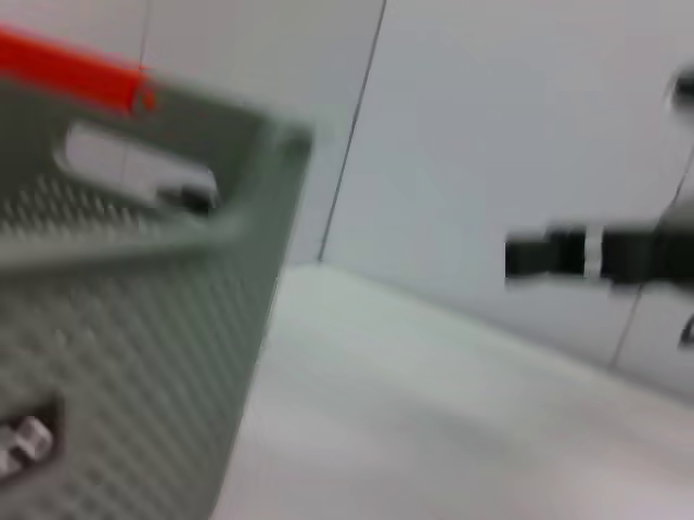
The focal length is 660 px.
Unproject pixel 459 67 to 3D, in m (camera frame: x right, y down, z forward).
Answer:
(0.143, -0.238, 0.800)

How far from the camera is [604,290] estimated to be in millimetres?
789

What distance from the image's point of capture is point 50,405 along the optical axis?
0.601ft

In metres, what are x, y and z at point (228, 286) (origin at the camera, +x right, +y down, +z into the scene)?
(-0.043, 0.008, 0.252)

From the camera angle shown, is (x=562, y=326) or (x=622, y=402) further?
(x=562, y=326)

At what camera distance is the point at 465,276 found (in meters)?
0.842

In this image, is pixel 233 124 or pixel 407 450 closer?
pixel 233 124

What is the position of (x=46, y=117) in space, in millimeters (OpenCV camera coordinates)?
(-166, -83, 377)

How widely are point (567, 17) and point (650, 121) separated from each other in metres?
0.149

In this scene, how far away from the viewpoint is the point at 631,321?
2.571ft

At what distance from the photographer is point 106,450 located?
214 mm

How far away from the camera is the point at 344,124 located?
83.2 centimetres

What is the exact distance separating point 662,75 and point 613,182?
0.409 feet

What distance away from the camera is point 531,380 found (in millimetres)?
676

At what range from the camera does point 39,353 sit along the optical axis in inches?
6.79

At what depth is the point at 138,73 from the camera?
35.6cm

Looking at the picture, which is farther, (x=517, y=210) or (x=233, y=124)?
(x=517, y=210)

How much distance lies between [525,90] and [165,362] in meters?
0.661

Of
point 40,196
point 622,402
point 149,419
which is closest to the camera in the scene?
point 149,419

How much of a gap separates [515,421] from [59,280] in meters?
0.469

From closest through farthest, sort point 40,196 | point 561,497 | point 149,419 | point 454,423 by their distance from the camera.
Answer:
point 149,419 → point 40,196 → point 561,497 → point 454,423

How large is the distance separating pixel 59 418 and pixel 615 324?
727mm

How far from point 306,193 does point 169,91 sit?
18.27 inches
